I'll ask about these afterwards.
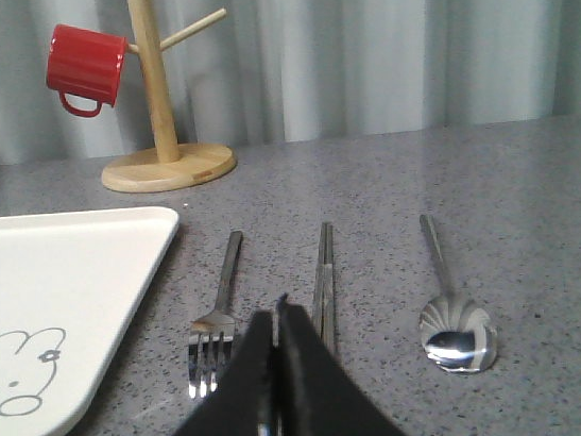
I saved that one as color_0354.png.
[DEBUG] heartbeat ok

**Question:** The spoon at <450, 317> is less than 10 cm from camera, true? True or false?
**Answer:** False

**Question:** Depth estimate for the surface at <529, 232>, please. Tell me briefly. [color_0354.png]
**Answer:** 38 cm.

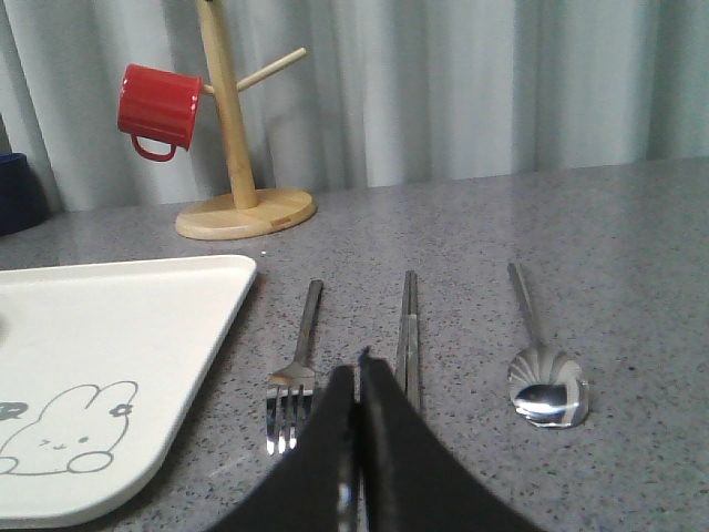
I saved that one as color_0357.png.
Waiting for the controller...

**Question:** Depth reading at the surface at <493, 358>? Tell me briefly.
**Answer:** 30 cm.

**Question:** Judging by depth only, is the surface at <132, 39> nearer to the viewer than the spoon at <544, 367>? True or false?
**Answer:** False

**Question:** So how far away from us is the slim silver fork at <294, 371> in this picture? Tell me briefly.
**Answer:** 28 cm from the camera.

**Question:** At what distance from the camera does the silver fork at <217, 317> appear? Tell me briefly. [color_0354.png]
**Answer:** It's roughly 29 cm from the lens.

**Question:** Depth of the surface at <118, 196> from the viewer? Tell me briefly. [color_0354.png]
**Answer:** Around 52 cm.

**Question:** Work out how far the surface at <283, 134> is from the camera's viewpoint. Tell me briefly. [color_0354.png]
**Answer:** Roughly 67 cm from the viewpoint.

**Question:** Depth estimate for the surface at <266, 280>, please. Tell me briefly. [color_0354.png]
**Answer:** Looks like 35 cm.

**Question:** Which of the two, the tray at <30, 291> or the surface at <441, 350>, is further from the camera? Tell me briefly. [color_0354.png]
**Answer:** Farther: the tray at <30, 291>

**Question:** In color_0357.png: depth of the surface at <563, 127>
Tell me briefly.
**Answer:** The depth is 64 cm.

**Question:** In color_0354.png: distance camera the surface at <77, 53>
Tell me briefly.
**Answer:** The surface at <77, 53> sits about 49 cm away.

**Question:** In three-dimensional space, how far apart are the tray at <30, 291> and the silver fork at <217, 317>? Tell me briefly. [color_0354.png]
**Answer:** Around 15 cm, point to point.

